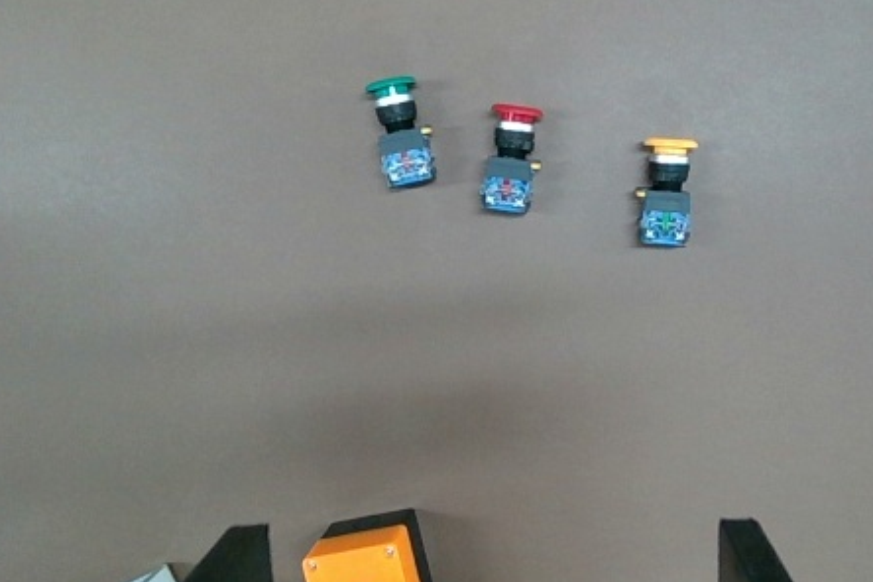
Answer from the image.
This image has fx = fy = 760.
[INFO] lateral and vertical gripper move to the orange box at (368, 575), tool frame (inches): 4.5 to the left, 8.3 down
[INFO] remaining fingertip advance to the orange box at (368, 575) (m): 0.362
